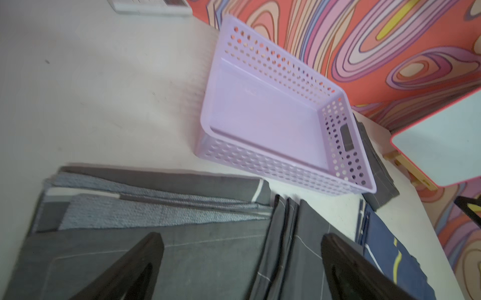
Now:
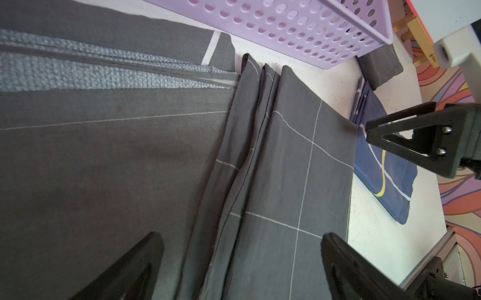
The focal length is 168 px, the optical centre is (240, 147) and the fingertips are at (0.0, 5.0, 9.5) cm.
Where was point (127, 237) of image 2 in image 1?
out of view
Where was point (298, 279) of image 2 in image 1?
out of view
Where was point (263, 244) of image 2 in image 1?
out of view
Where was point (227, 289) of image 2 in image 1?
out of view
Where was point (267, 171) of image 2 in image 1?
[291, 285]
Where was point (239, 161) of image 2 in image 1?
[272, 275]
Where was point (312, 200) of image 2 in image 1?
out of view
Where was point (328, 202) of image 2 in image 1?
out of view
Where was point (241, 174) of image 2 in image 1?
[274, 287]
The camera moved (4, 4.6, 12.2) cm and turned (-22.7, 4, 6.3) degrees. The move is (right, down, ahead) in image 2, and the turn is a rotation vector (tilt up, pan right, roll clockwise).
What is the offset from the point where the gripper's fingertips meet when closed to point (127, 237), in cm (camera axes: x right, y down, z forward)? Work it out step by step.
Same point in image 1: out of view, so can't triangulate
Depth by eye ~ 12.0 cm
Right of the camera ~ -8.1 cm
Down from the camera ~ 6.0 cm
Offset = (right, down, depth) - fingertips = (-8.1, 6.0, 12.0) - (0.0, 5.0, 9.5) = (-8.1, 1.0, 2.5) cm
Between the fingers? no
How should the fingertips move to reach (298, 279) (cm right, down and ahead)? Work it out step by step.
Same point in image 1: out of view, so can't triangulate
Depth by eye ~ 17.4 cm
Right of the camera ~ 6.0 cm
Down from the camera ~ 12.8 cm
Offset = (right, down, depth) - fingertips = (6.0, 12.8, 17.4) - (0.0, 5.0, 9.5) = (6.0, 7.8, 7.9) cm
Between the fingers? no
